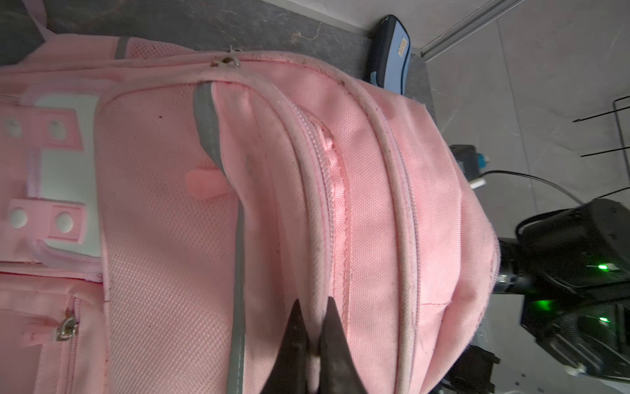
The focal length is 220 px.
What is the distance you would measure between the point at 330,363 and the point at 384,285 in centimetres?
5.4

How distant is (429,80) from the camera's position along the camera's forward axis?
2.353ft

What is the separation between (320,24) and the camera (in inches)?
19.08

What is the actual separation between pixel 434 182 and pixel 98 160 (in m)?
0.207

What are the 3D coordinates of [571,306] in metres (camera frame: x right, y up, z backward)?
(0.238, -0.103, -0.203)

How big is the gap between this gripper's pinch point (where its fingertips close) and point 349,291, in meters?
0.024

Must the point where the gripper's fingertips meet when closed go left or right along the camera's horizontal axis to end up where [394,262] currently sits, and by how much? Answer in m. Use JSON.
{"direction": "right", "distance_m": 0.041}

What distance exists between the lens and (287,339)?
7.4 cm

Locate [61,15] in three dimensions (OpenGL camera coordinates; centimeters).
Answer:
(-30.1, 19.1, -26.0)

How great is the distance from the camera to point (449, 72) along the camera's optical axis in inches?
28.21

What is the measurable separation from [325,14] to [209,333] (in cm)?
59.2

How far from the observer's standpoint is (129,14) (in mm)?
297

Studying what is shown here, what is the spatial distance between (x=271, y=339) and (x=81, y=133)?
172 millimetres

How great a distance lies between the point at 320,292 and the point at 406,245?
4.9 cm

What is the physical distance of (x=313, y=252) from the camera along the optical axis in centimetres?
8.4

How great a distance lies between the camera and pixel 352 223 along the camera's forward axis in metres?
0.108

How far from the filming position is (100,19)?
28.0 centimetres

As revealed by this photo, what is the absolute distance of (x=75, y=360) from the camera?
0.157 meters

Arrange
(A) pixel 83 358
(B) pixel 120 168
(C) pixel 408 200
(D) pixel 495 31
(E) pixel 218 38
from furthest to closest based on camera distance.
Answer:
1. (D) pixel 495 31
2. (E) pixel 218 38
3. (A) pixel 83 358
4. (B) pixel 120 168
5. (C) pixel 408 200

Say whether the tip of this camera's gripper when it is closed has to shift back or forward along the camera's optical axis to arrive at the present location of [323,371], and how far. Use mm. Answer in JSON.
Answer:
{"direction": "back", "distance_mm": 28}

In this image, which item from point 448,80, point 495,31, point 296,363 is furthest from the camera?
point 448,80

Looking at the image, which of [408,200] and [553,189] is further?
[553,189]

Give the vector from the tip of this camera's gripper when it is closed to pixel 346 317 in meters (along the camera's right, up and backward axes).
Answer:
(0.016, -0.010, -0.015)

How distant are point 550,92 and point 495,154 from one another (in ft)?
0.569

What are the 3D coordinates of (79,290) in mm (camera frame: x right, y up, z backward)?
(-165, -68, -155)

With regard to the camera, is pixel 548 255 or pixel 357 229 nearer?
pixel 357 229

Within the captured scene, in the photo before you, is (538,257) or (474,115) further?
(474,115)
